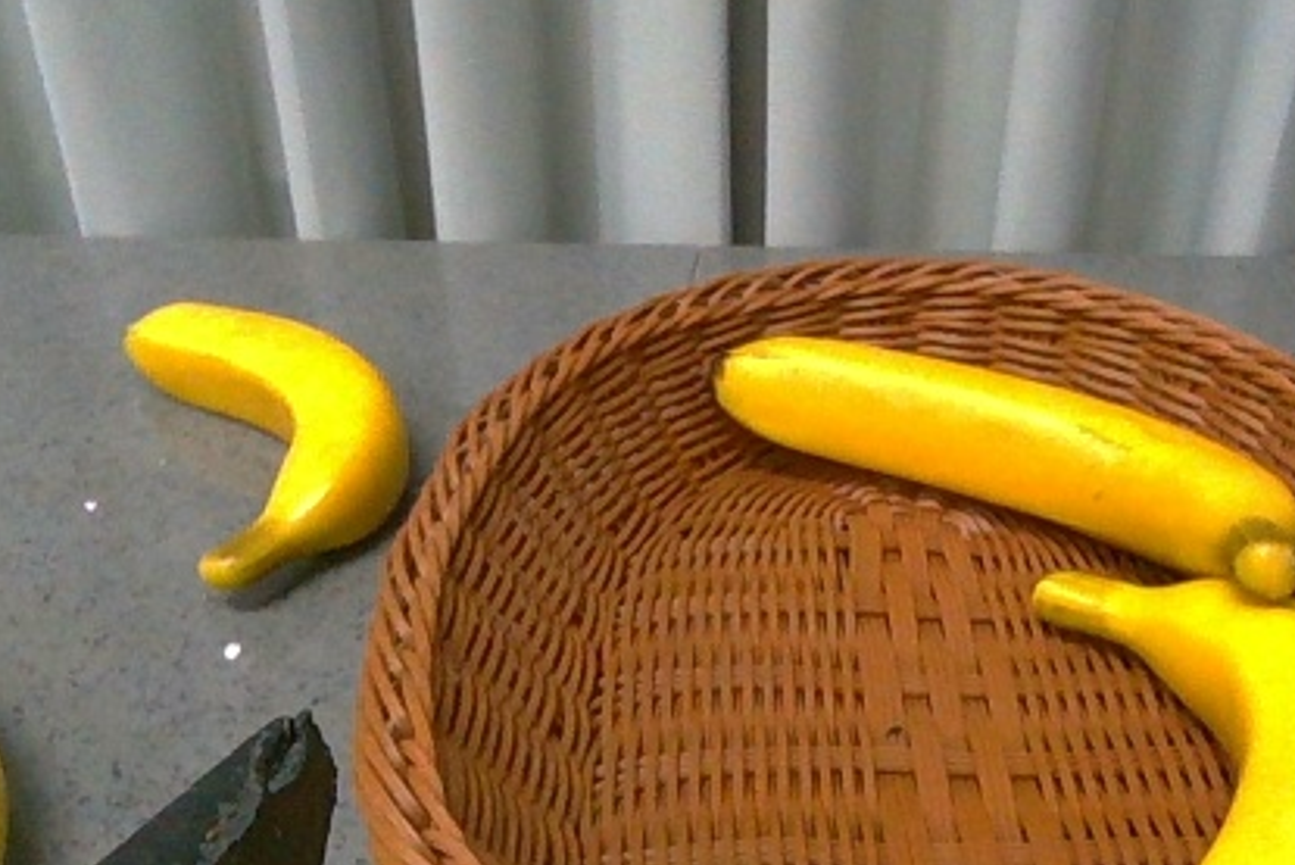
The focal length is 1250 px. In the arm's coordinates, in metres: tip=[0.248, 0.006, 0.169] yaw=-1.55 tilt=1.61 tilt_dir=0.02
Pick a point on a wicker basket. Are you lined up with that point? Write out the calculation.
Wicker basket: pixel (778, 841)
Going straight down, the gripper lands: below the image
Error right in the image ≈ 0.007 m
Error up in the image ≈ 0.131 m
Image right, in the arm's axes = (cos(yaw), sin(yaw)) = (cos(-1.55), sin(-1.55)) = (0.021, -1.000)
Image up, in the arm's axes = (-sin(yaw), cos(yaw)) = (1.000, 0.021)
Move = error right * image right + error up * image up = 0.007 * (0.021, -1.000) + 0.131 * (1.000, 0.021) = (0.131, -0.004) m
Goal = tip + move = (0.248, 0.006) + (0.131, -0.004) = (0.379, 0.002) m
Distance to move = sqrt(0.131^2 + (-0.004)^2) = 0.131 m
Lined up (within 0.02 m)? 0.131 >= 0.02, so no
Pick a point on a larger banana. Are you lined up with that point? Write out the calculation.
Larger banana: pixel (1062, 457)
Going straight down, the gripper lands: below the image
Error right in the image ≈ 0.095 m
Error up in the image ≈ 0.242 m
Image right, in the arm's axes = (cos(yaw), sin(yaw)) = (cos(-1.55), sin(-1.55)) = (0.021, -1.000)
Image up, in the arm's axes = (-sin(yaw), cos(yaw)) = (1.000, 0.021)
Move = error right * image right + error up * image up = 0.095 * (0.021, -1.000) + 0.242 * (1.000, 0.021) = (0.244, -0.090) m
Goal = tip + move = (0.248, 0.006) + (0.244, -0.090) = (0.492, -0.084) m
Distance to move = sqrt(0.244^2 + (-0.090)^2) = 0.260 m
Lined up (within 0.02 m)? 0.260 >= 0.02, so no
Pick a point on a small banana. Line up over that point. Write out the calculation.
Small banana: pixel (273, 373)
Going straight down, the gripper lands: below the image
Error right in the image ≈ -0.163 m
Error up in the image ≈ 0.328 m
Image right, in the arm's axes = (cos(yaw), sin(yaw)) = (cos(-1.55), sin(-1.55)) = (0.021, -1.000)
Image up, in the arm's axes = (-sin(yaw), cos(yaw)) = (1.000, 0.021)
Move = error right * image right + error up * image up = -0.163 * (0.021, -1.000) + 0.328 * (1.000, 0.021) = (0.325, 0.170) m
Goal = tip + move = (0.248, 0.006) + (0.325, 0.170) = (0.573, 0.176) m
Distance to move = sqrt(0.325^2 + 0.170^2) = 0.367 m
Lined up to begin with (within 0.02 m)? 0.367 >= 0.02, so no
